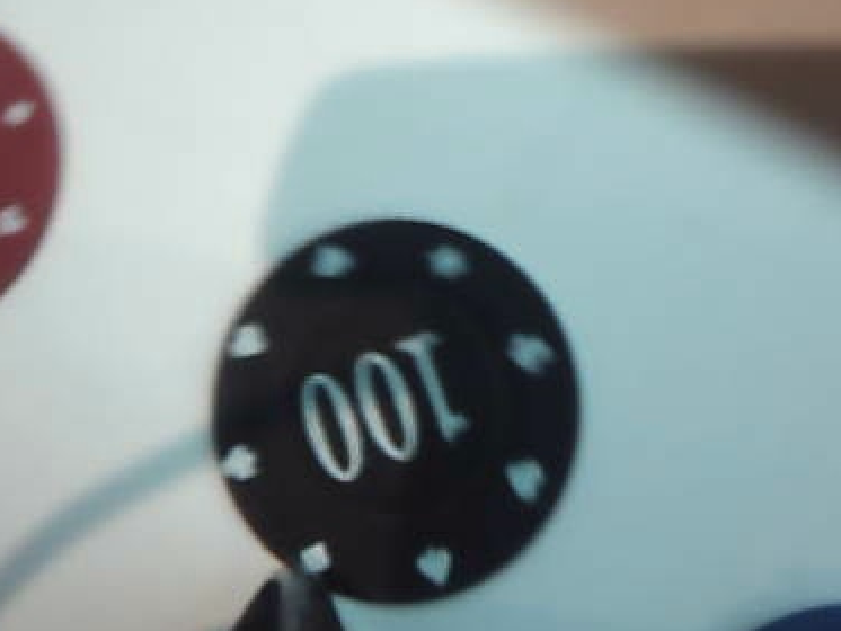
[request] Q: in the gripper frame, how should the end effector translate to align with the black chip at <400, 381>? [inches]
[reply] Right: 0.4 inches; up: 0.4 inches
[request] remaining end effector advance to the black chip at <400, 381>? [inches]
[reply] 0.7 inches
